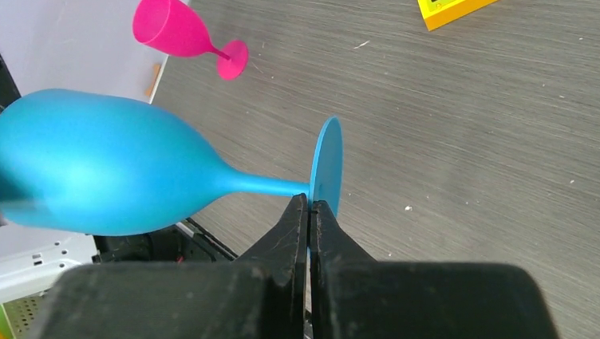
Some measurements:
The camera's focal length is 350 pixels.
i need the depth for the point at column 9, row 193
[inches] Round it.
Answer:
7 in
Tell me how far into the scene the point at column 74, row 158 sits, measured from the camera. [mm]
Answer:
165 mm
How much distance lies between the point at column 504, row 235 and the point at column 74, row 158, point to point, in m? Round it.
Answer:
0.39 m
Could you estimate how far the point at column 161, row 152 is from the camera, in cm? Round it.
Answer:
17 cm
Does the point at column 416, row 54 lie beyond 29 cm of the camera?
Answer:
yes
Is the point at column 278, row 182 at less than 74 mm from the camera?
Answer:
no
